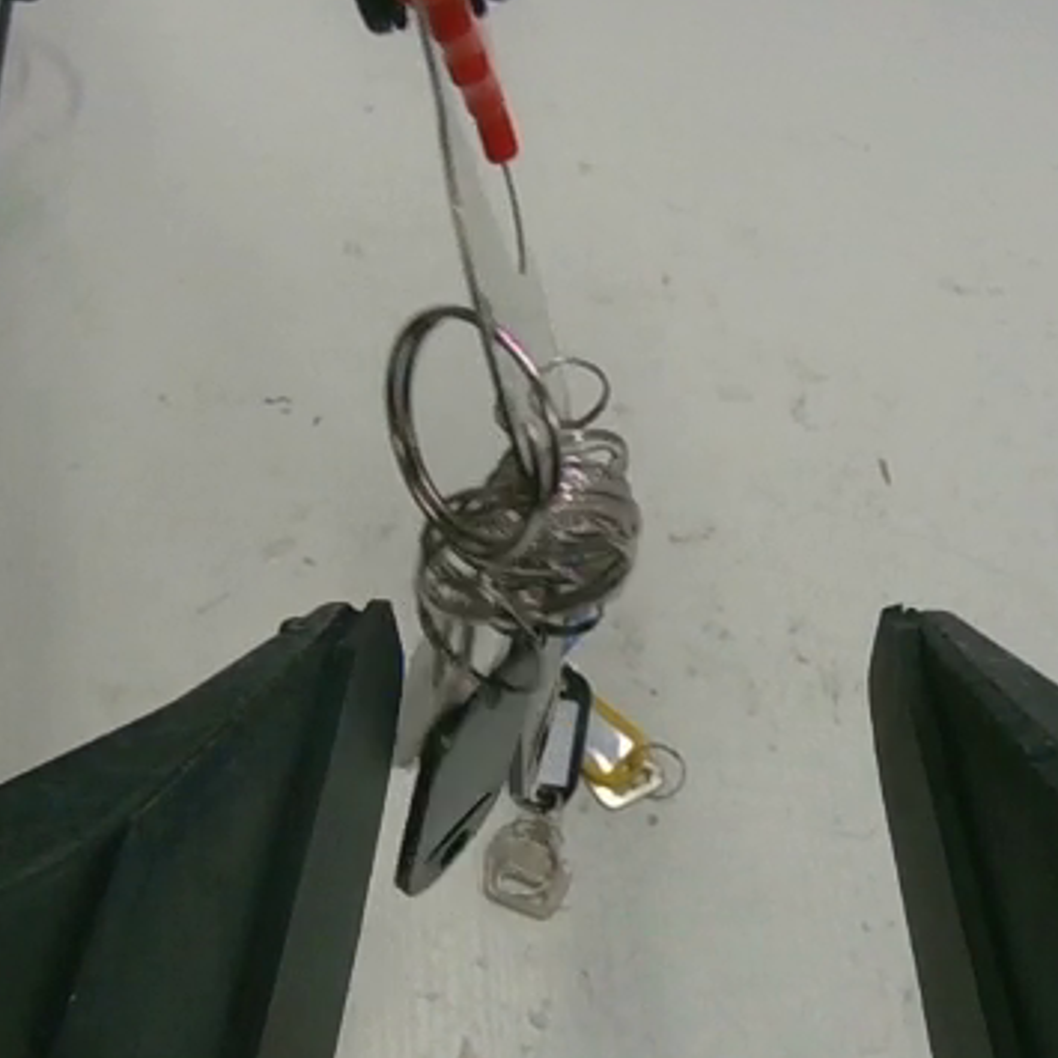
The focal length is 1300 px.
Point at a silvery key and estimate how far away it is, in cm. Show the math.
Position in the image: (531, 862)
Opposite edges: (526, 818), (526, 916)
Span in the image = 916 - 818 = 98 px
Physical span: about 2.9 cm
Distance = focal length * physical span / span in the image = 1300 * 2.9 / 98 = 38.5 cm
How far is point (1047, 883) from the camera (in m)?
0.089
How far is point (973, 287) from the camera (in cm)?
61.0
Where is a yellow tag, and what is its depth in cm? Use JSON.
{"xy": [618, 773], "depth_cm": 41.9}
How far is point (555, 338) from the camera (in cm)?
52.0
